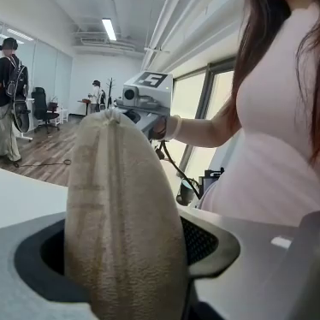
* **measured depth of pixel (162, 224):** 7.7 cm
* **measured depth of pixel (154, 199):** 8.1 cm
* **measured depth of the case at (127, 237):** 6.6 cm
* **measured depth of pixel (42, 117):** 249.2 cm
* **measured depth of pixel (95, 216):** 6.5 cm
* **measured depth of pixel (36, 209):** 26.1 cm
